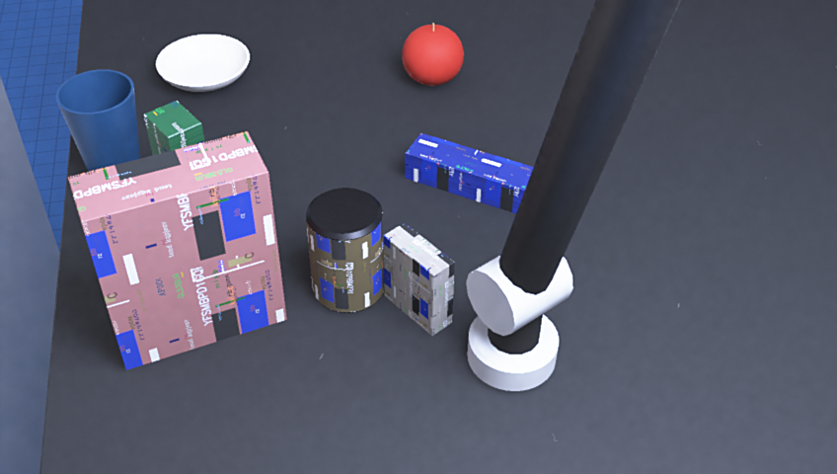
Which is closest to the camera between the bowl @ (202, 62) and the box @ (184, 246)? Closer: the box
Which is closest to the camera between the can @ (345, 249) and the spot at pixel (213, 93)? Closer: the can @ (345, 249)
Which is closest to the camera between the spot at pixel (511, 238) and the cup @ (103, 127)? Closer: the spot at pixel (511, 238)
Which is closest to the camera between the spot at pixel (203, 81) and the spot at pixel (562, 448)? Closer: the spot at pixel (562, 448)
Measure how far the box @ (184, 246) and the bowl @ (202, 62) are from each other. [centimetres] Looks like 50.5 cm.
